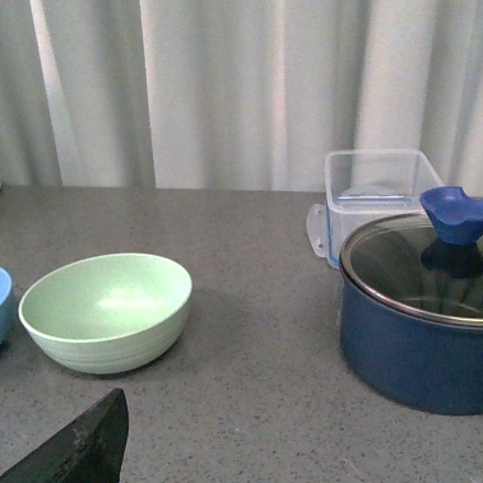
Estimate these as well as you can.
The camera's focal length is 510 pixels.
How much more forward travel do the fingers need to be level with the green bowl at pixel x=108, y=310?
approx. 31.5 cm
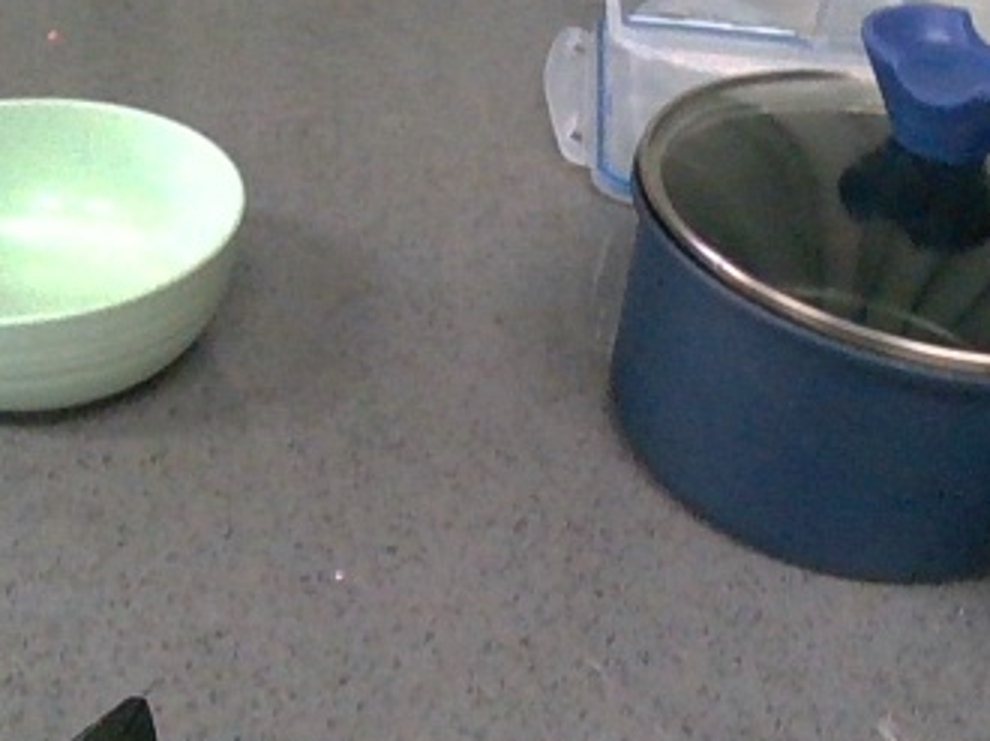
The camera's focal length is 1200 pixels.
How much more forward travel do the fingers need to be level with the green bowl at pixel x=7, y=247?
approx. 32.2 cm
